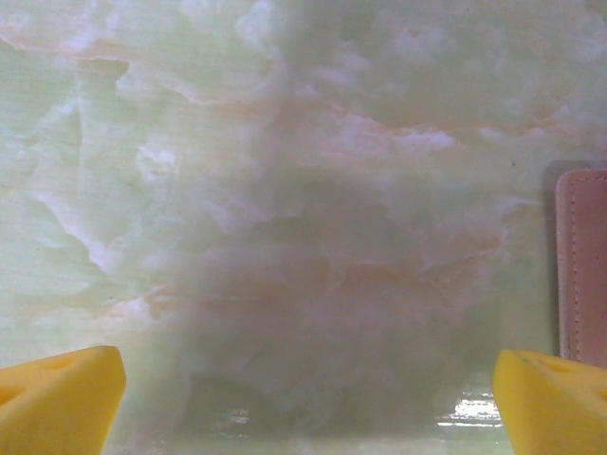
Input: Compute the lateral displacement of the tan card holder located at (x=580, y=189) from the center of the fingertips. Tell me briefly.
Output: My estimate is 8.5cm to the right.
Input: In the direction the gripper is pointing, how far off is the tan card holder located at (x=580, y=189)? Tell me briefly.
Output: About 4.0cm.
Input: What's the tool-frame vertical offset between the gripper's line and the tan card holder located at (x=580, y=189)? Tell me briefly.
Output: Move 2.6cm up.
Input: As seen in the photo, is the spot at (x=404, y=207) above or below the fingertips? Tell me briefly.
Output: In the photo, the spot at (x=404, y=207) is above the fingertips.
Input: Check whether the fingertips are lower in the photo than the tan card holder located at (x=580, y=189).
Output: Yes.
